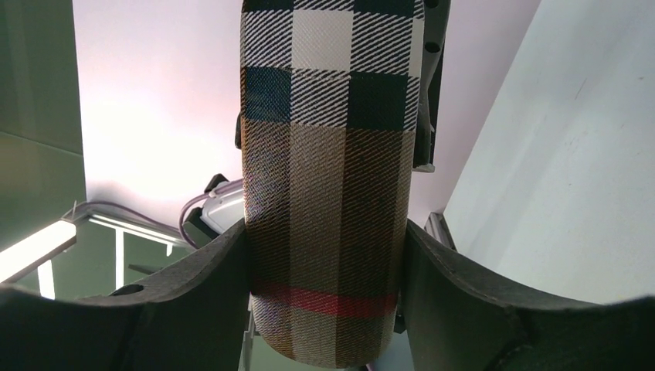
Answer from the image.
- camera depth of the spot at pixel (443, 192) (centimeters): 80
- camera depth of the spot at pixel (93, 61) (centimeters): 75
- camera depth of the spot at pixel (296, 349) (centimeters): 12
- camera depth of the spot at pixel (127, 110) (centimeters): 79
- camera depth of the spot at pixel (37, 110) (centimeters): 120
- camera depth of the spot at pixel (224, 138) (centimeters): 80
